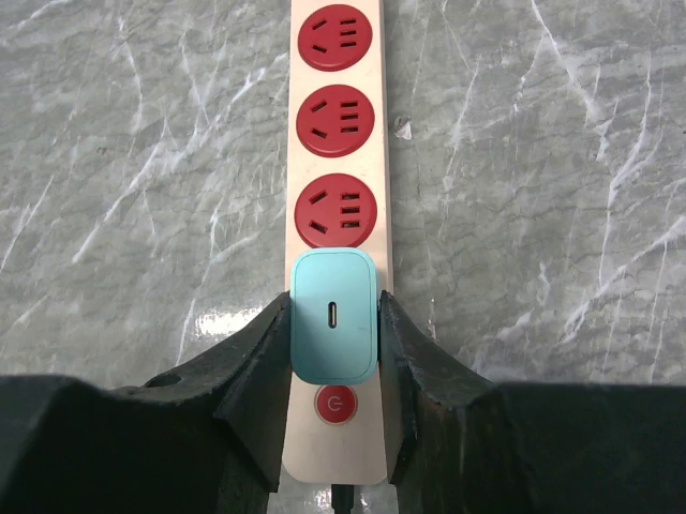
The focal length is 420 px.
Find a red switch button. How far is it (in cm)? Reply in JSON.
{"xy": [333, 404], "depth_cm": 16.7}
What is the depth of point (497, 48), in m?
0.22
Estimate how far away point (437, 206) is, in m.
0.21
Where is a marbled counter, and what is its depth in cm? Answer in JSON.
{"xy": [556, 161], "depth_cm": 20.4}
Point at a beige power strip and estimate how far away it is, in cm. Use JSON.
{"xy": [334, 177], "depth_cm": 18.5}
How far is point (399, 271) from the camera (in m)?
0.20
